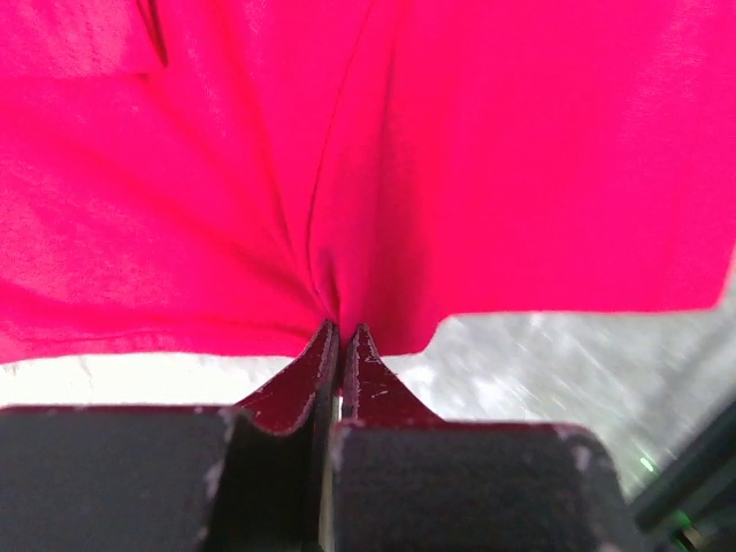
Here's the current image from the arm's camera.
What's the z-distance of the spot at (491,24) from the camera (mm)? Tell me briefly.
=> The spot at (491,24) appears at a camera distance of 125 millimetres.
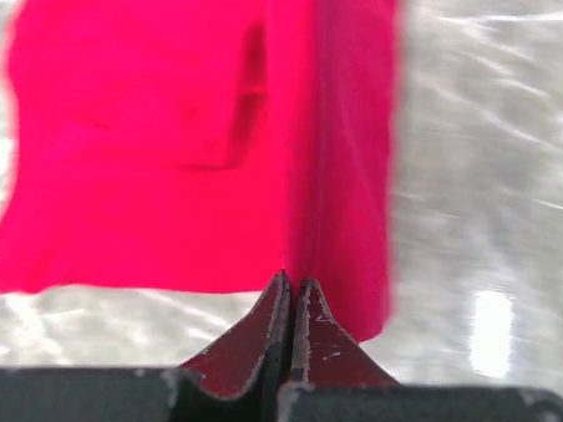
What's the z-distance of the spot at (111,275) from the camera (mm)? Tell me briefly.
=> The spot at (111,275) appears at a camera distance of 336 millimetres.
